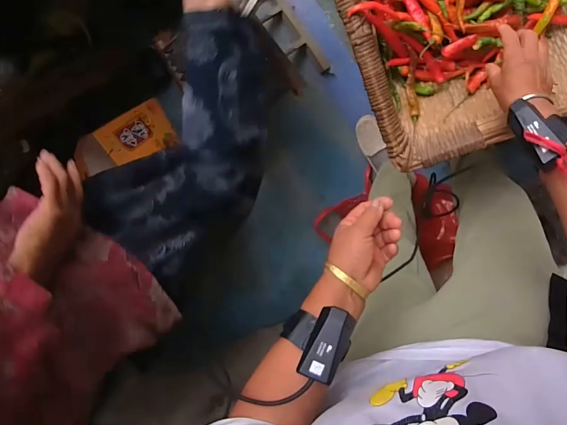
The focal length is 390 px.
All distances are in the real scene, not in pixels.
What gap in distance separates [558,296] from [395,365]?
0.22 meters

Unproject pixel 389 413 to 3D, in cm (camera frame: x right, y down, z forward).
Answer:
(6.8, 15.1, 25.4)

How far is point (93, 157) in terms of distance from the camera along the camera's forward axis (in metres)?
1.06

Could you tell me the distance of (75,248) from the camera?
1.323 ft

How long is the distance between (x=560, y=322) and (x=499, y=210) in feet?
0.89

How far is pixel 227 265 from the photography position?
1340 mm

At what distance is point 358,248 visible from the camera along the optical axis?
39.7 cm

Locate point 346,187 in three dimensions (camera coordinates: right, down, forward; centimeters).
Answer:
(17.9, -7.0, 109.8)

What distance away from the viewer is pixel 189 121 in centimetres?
58.3

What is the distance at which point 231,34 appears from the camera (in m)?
0.55

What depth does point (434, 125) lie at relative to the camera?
51.1cm

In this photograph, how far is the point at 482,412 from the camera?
20.9 cm

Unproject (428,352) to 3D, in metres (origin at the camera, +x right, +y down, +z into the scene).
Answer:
(0.148, 0.154, 0.381)

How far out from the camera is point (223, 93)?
22.13 inches
